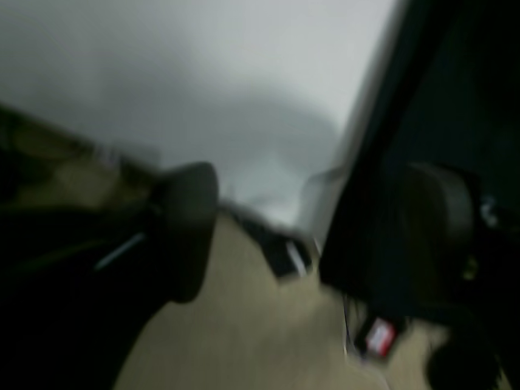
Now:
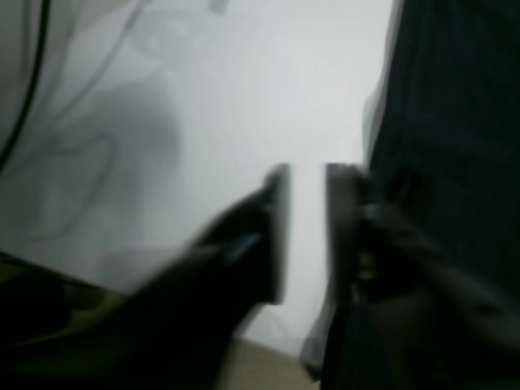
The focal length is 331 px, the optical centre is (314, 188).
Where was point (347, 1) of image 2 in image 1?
out of view
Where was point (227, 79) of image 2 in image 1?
out of view
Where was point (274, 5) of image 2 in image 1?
out of view
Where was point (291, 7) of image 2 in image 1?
out of view
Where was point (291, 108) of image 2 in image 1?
out of view
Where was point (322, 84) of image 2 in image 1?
out of view
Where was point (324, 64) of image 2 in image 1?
out of view
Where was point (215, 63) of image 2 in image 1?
out of view
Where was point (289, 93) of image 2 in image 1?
out of view
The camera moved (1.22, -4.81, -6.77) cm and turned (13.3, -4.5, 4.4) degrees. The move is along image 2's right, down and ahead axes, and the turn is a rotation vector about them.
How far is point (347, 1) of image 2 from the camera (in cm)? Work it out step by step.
Same point in image 1: out of view, so can't triangulate
Estimated depth: about 21.8 cm
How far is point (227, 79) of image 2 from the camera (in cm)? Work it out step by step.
Same point in image 1: out of view, so can't triangulate
Estimated depth: about 21.9 cm
